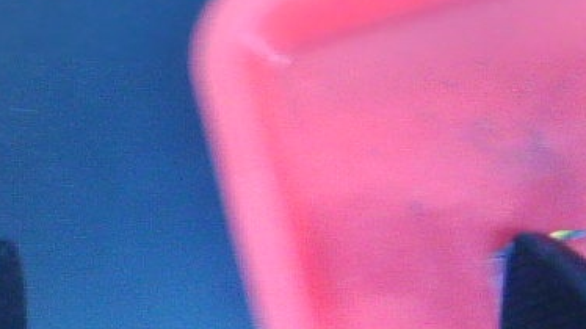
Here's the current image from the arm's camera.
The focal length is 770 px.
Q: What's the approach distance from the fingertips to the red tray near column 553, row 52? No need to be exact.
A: Estimated 18 centimetres.
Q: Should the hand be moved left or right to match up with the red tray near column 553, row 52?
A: It's right for the red tray near column 553, row 52.
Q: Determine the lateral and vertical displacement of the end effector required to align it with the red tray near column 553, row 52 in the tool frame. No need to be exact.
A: It's 11 centimetres to the right and 2 centimetres down in the gripper's frame.
